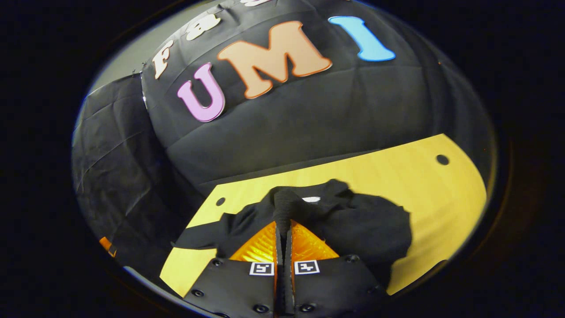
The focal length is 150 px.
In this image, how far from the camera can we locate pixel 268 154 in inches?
25.19

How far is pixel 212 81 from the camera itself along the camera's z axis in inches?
18.23

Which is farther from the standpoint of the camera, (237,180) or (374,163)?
(237,180)

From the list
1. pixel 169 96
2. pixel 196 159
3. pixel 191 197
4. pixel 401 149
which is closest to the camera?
pixel 401 149

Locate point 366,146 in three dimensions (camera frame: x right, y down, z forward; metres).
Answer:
(0.342, -0.117, 0.485)

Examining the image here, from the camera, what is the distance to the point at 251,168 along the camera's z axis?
2.370 ft

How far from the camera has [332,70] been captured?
0.344 meters

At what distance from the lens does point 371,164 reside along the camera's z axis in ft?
1.258

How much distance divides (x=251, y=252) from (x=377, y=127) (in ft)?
1.868

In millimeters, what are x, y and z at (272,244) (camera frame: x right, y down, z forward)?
(-5, 61, 96)

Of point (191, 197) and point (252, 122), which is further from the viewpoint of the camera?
point (191, 197)

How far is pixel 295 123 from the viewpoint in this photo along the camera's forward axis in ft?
1.693

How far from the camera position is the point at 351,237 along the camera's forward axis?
19.7cm

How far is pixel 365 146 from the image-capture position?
1.594ft

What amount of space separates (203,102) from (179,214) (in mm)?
826

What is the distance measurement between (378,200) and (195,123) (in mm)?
800

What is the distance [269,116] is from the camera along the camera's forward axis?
525 mm

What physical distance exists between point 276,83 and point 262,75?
0.229ft

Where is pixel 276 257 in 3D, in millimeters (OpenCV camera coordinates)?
(-1, 62, 80)

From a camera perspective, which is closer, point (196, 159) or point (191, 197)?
point (196, 159)

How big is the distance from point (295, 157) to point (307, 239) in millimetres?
528

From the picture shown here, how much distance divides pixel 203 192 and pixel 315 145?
2.784ft

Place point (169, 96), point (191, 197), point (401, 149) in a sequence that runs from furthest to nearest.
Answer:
1. point (191, 197)
2. point (169, 96)
3. point (401, 149)
